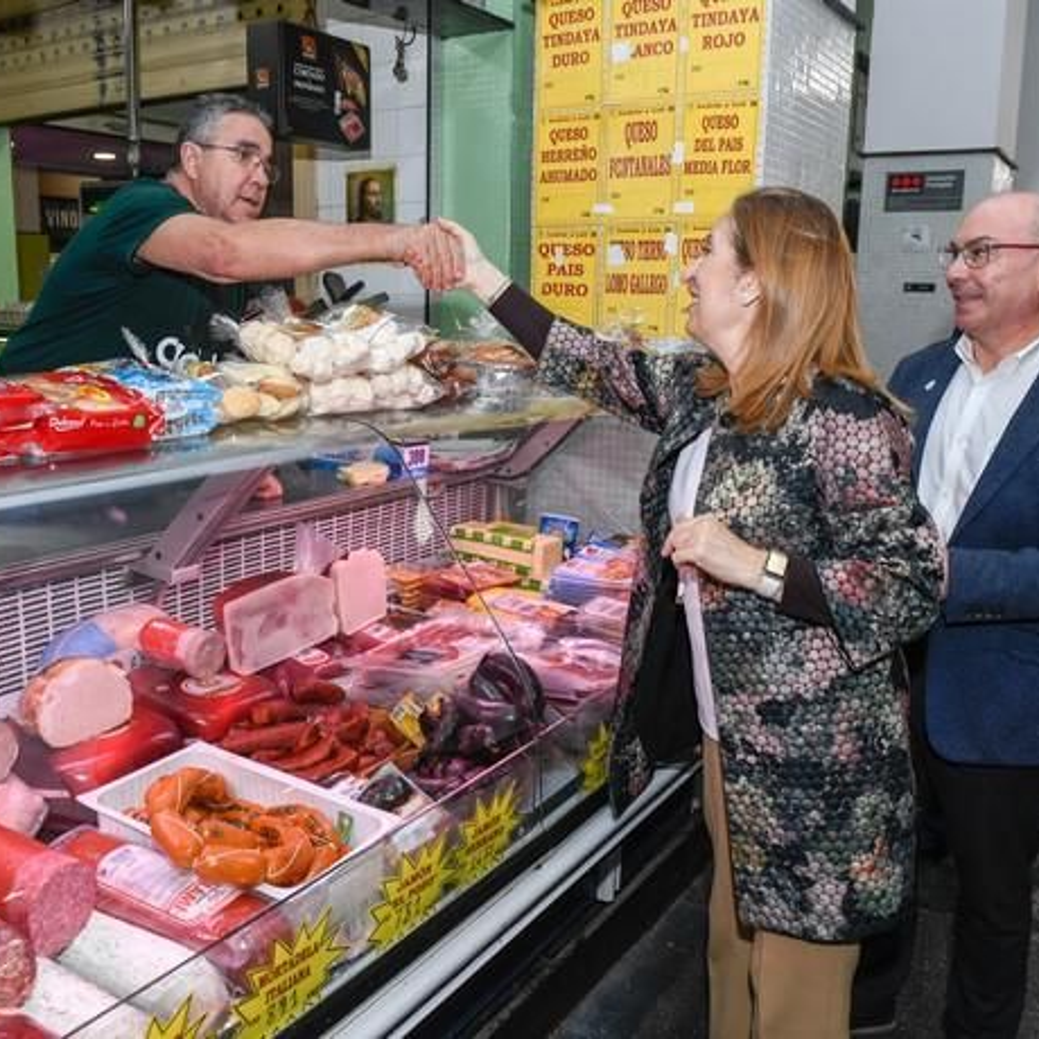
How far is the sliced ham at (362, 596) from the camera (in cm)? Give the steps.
Edges: (357, 549), (357, 632)
Real size: about 19.7 cm
Size in the image = 632 - 549 = 83 px
Focal length: about 1090 px
Depth = focal length * real size / size in the image = 1090 * 19.7 / 83 = 258.7 cm
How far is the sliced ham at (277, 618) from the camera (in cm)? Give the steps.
Edges: (217, 624), (338, 624)
Real size: about 26.0 cm
Size in the image = 338 - 217 = 121 px
Depth = focal length * real size / size in the image = 1090 * 26.0 / 121 = 234.2 cm
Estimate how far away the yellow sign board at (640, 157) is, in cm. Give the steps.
Edges: (639, 110), (639, 218)
Real size: about 35.8 cm
Size in the image = 218 - 110 = 108 px
Depth = focal length * real size / size in the image = 1090 * 35.8 / 108 = 361.3 cm
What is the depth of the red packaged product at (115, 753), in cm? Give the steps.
Edges: (63, 784), (171, 719)
Real size: about 22.2 cm
Size in the image = sqrt((171 - 63)^2 + (784 - 719)^2) = 126 px
Depth = focal length * real size / size in the image = 1090 * 22.2 / 126 = 192.0 cm
